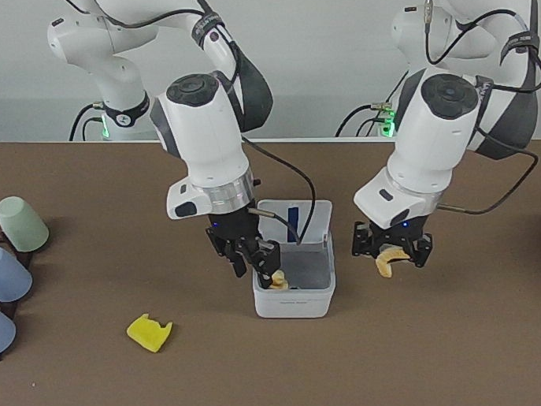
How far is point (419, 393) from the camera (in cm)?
87.4
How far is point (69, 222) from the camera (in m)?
1.081
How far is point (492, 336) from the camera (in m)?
0.941
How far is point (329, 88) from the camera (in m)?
1.899
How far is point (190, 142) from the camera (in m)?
0.618
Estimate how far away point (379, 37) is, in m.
1.712
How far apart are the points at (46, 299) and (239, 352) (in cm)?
40.6
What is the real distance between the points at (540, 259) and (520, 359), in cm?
24.9
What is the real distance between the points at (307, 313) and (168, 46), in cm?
120.8
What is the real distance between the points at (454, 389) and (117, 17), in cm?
84.6
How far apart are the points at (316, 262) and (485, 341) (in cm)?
36.4
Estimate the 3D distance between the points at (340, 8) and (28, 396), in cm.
144.9
